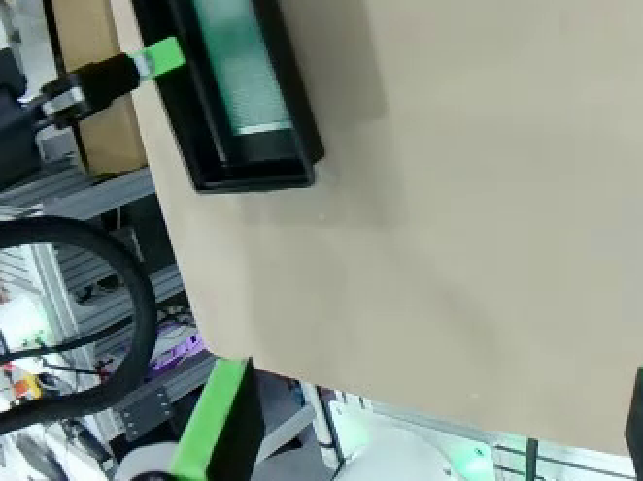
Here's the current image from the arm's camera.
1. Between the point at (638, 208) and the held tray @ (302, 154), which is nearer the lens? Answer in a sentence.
Comparing the held tray @ (302, 154) with the point at (638, 208), the nearer to the camera is the point at (638, 208).
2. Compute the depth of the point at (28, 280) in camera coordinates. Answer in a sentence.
Looking through the camera, the point at (28, 280) is about 1603 millimeters away.
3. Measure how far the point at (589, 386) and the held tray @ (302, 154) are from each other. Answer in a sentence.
A string stretched from the point at (589, 386) to the held tray @ (302, 154) would measure 245 millimeters.
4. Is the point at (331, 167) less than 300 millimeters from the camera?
no
